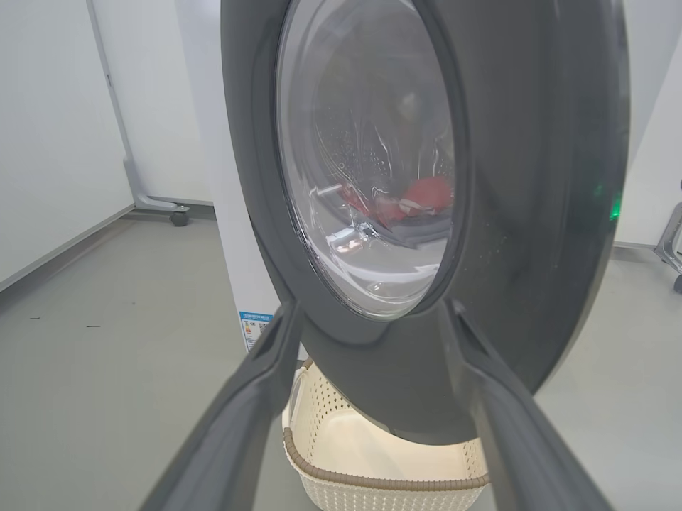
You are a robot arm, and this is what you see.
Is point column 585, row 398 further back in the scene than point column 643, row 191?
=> nope
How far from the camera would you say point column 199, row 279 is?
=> 37.2 in
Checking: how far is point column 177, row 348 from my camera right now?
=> 28.5 in
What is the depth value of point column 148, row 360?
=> 27.2 in
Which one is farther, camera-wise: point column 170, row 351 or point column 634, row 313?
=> point column 634, row 313
